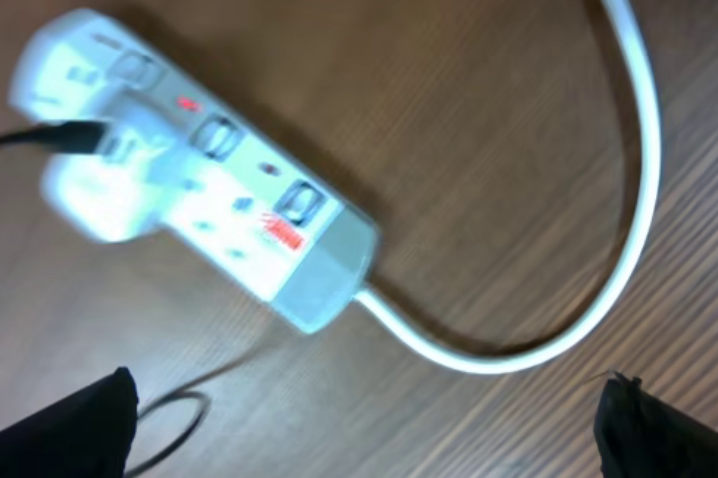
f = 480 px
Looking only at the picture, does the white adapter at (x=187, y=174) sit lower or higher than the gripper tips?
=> higher
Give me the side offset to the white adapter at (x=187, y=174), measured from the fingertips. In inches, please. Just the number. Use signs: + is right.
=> -3.6
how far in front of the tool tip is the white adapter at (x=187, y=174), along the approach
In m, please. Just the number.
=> 0.156
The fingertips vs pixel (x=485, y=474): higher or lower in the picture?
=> higher
